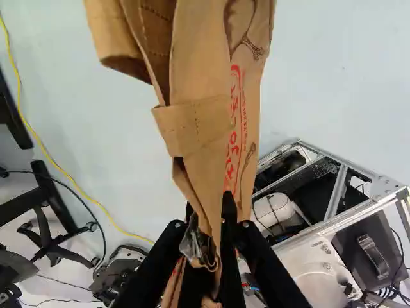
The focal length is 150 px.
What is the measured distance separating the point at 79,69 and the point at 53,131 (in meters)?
0.418

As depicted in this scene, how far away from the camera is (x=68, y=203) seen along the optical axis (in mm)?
1062

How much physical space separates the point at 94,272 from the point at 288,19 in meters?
2.096

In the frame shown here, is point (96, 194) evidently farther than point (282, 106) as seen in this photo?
Yes

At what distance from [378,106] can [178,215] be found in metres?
1.247

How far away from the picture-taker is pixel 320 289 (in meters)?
0.312

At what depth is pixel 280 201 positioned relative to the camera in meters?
0.461

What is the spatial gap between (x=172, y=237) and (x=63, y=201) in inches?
55.03

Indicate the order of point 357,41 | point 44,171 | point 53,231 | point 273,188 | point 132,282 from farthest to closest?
point 53,231 → point 44,171 → point 357,41 → point 273,188 → point 132,282

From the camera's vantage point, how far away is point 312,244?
333 millimetres

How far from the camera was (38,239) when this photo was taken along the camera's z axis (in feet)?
3.445

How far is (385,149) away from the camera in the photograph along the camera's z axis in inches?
30.90

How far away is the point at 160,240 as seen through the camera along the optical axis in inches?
4.39

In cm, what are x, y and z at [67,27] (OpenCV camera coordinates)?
(-69.1, -63.9, 70.3)

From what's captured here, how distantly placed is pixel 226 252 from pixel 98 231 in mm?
1411

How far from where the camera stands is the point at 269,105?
0.763 meters

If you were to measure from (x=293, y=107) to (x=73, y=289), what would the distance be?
239.0 cm

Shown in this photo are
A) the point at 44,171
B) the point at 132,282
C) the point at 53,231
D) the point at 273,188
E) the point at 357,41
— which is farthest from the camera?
the point at 53,231

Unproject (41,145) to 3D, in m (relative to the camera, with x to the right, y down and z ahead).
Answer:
(-1.056, -0.087, 0.928)

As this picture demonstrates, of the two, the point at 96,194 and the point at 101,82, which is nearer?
the point at 101,82

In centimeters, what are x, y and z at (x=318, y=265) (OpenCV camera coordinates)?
(24.5, 24.0, 34.4)

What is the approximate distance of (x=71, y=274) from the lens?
134.3 centimetres
